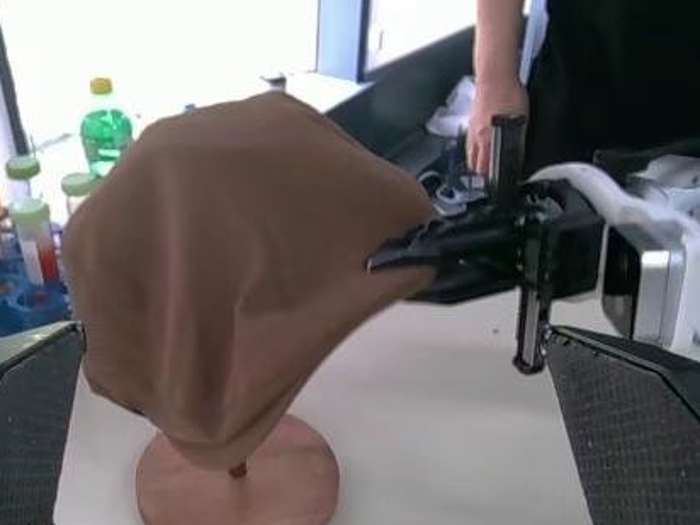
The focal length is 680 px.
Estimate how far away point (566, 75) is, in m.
0.825
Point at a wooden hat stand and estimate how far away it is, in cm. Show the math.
Pixel: (247, 517)
Edges: (140, 510), (339, 481)
Size in the image = √((339 − 140)² + (510 − 481)²) = 201 px
Physical size ≈ 13.3 cm
Distance = focal length × physical size / size in the image = 680 × 13.3 / 201 = 45.0 cm
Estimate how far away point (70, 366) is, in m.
0.097
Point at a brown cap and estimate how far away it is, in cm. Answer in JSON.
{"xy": [216, 254], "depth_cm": 29.9}
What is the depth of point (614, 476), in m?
0.085
